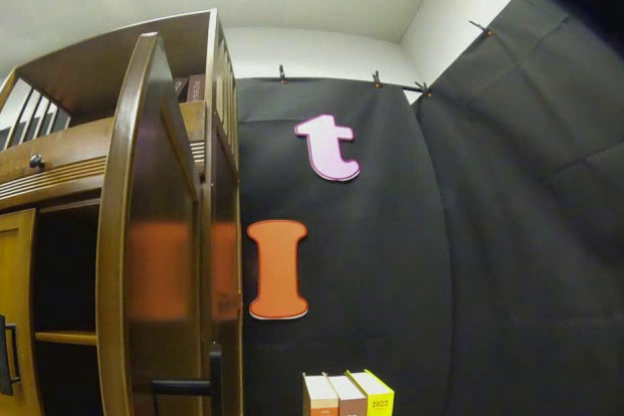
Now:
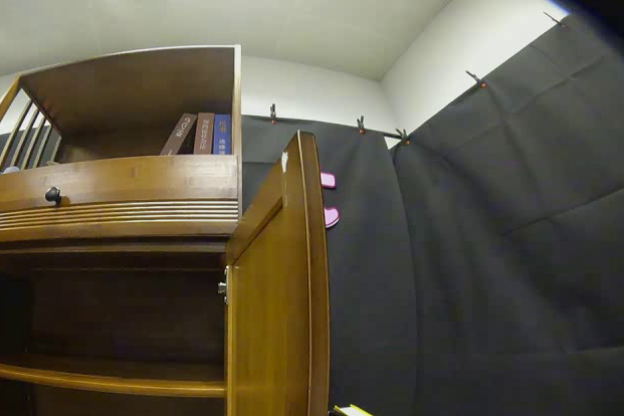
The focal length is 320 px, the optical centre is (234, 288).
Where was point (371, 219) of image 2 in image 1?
[394, 171]
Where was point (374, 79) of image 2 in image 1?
[393, 40]
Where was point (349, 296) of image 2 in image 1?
[375, 253]
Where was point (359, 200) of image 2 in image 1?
[380, 152]
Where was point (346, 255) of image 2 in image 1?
[369, 208]
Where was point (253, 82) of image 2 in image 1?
[262, 49]
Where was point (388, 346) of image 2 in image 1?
[420, 306]
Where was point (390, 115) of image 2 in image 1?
[411, 71]
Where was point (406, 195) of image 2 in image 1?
[432, 146]
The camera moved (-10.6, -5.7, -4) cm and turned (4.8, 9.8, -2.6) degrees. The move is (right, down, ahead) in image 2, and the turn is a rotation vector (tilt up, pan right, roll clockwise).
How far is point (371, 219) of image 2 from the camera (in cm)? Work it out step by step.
Same point in image 1: (394, 171)
Lens distortion: too large to triangulate
Estimated depth ≈ 106.0 cm
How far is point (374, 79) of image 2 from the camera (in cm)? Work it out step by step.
Same point in image 1: (393, 40)
Lens distortion: too large to triangulate
Estimated depth ≈ 197.7 cm
